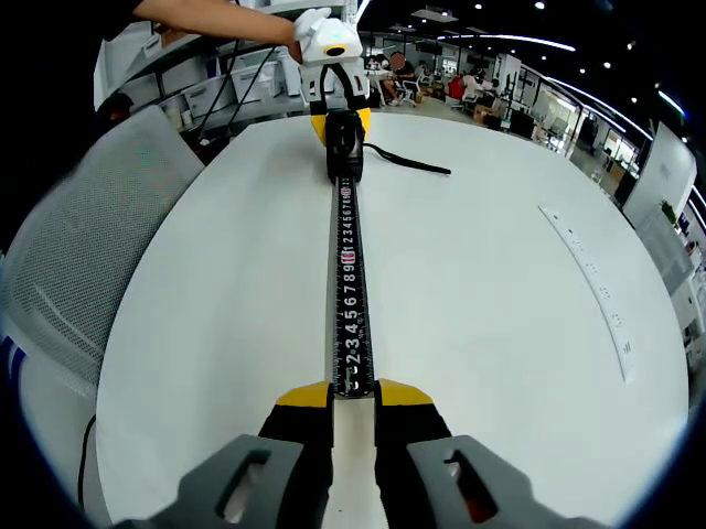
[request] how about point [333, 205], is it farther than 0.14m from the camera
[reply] yes
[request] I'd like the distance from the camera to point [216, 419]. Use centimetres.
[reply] 11.3cm
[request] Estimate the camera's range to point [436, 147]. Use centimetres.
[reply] 37.9cm
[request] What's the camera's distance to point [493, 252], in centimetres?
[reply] 21.0cm
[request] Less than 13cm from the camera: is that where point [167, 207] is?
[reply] no
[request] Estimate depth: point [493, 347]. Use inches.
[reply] 5.9in
